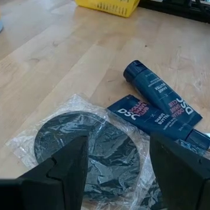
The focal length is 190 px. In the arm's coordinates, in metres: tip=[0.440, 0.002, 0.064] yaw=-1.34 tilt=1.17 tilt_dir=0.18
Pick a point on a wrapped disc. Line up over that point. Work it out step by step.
Wrapped disc: at (112, 154)
Going straight down, the gripper lands at: (104, 180)
Error right in the image ~ 0.007 m
Error up in the image ~ 0.022 m
Image right, in the arm's axes = (cos(yaw), sin(yaw)) = (cos(-1.34), sin(-1.34)) = (0.229, -0.973)
Image up, in the arm's axes = (-sin(yaw), cos(yaw)) = (0.973, 0.229)
Move = error right * image right + error up * image up = 0.007 * (0.229, -0.973) + 0.022 * (0.973, 0.229) = (0.023, -0.002) m
New position = tip + move = (0.440, 0.002) + (0.023, -0.002) = (0.463, 0.000) m
Length of the move = sqrt(0.023**2 + (-0.002)**2) = 0.023 m
Lined up already (within 0.02 m)? 0.023 >= 0.02, so no
